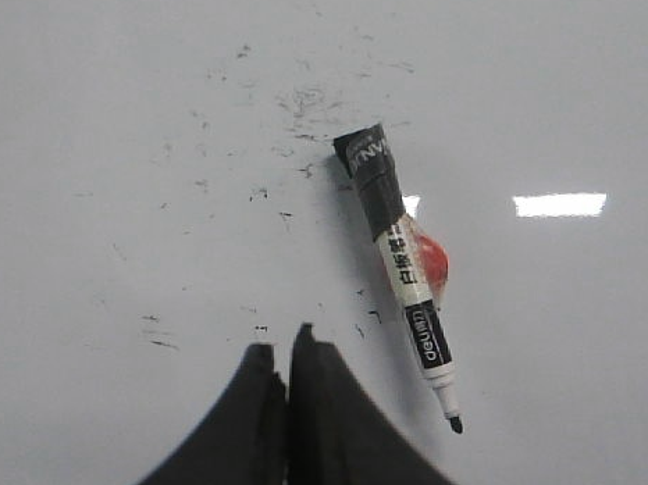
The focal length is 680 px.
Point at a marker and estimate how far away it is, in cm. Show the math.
Position in the image: (363, 150)
Edge pixels: (356, 132), (456, 431)
Size in pixels = sqrt((456 - 356)^2 + (431 - 132)^2) = 315 px
Actual size ≈ 13.7 cm
Distance from the camera = focal length * actual size / size in pixels = 680 * 13.7 / 315 = 29.6 cm
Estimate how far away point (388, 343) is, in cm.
31.4
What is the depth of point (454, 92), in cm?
31.8
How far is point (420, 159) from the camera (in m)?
0.317
